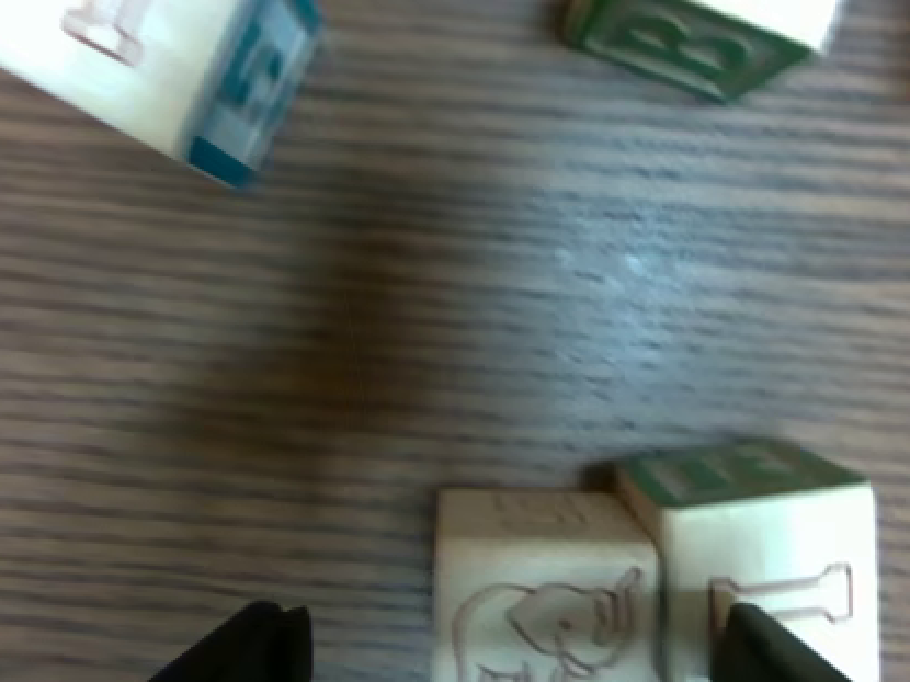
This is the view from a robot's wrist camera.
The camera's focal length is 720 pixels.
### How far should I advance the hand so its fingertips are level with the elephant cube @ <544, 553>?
about 0.7 cm

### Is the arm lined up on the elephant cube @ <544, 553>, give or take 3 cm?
yes

